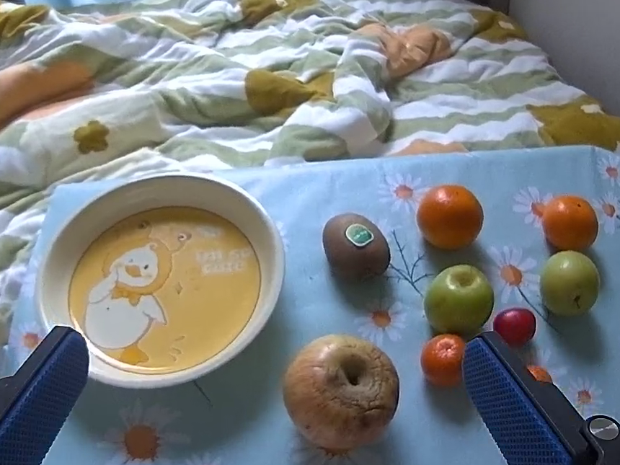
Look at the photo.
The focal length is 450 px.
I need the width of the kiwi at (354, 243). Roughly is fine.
5 centimeters

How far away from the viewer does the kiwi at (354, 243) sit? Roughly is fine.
34 centimeters

